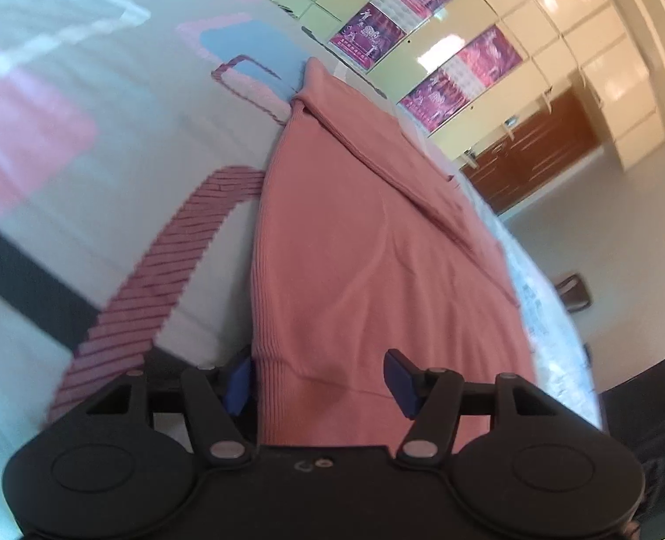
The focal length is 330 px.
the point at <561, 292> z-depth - 95.7 in.
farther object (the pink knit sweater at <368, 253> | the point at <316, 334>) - The pink knit sweater at <368, 253>.
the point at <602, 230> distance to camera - 90.4 in.
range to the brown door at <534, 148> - 109.5 in.
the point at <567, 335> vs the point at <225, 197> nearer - The point at <225, 197>.
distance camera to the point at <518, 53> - 73.4 in.
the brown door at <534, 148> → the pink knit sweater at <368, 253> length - 138.9 in.
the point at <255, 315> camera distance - 5.8 in.
